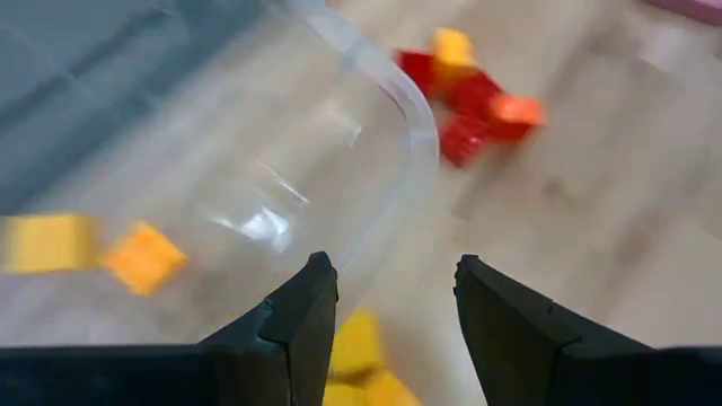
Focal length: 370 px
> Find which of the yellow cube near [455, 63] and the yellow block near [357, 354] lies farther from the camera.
The yellow cube.
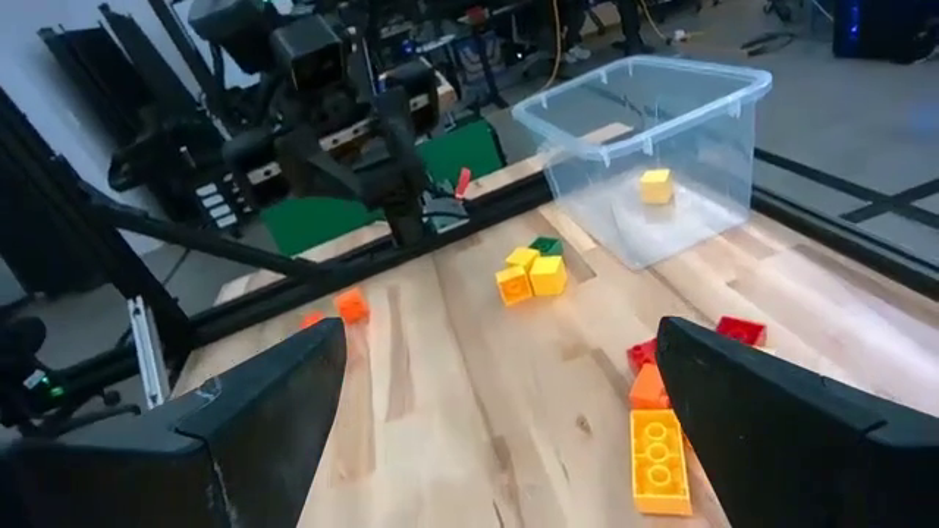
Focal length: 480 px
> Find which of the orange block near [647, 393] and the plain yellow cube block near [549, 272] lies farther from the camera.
The plain yellow cube block.
